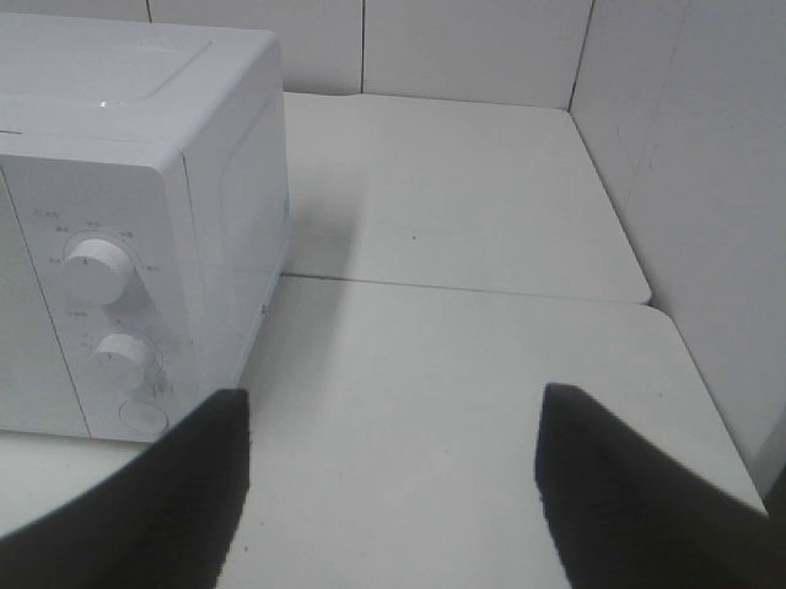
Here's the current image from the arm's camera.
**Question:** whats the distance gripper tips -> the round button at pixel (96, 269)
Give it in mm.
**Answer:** 289

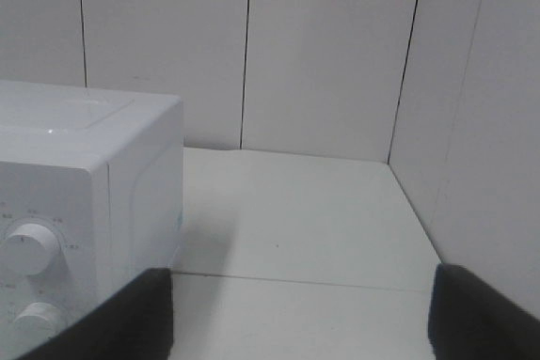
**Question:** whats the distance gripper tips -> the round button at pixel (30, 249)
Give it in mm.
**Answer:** 312

